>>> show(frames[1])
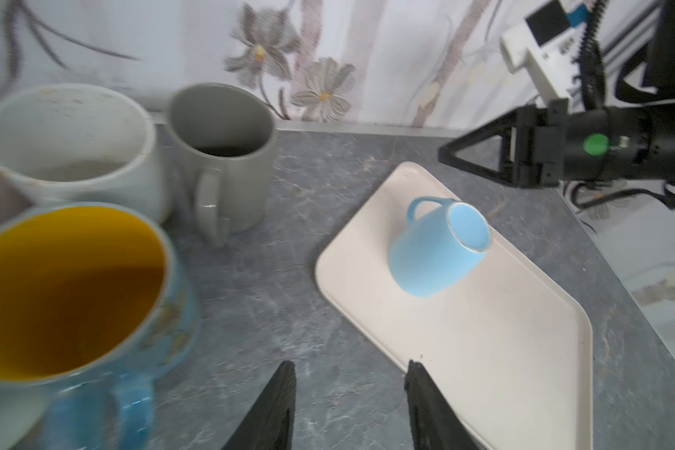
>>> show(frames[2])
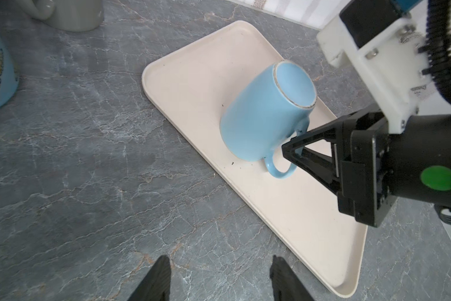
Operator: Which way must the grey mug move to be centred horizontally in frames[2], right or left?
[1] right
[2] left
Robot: [1]
